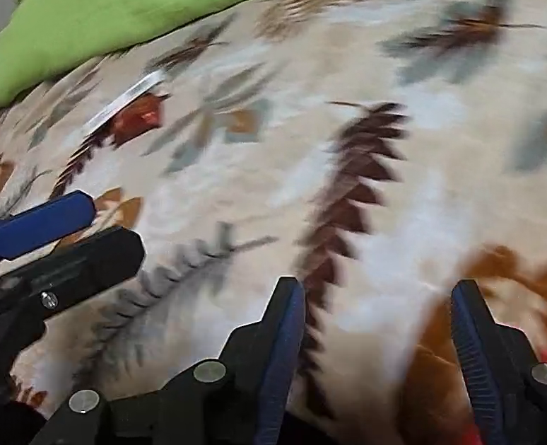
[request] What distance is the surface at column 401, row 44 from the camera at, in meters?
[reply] It's about 0.373 m away.
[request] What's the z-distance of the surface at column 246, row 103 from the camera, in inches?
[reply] Close to 16.5 in.
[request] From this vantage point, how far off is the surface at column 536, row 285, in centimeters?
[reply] Looks like 20.3 cm.
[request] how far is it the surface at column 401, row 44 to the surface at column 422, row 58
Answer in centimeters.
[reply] About 3.7 cm.
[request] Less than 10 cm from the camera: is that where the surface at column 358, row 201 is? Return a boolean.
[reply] False
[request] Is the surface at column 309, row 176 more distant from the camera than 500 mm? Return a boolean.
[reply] False
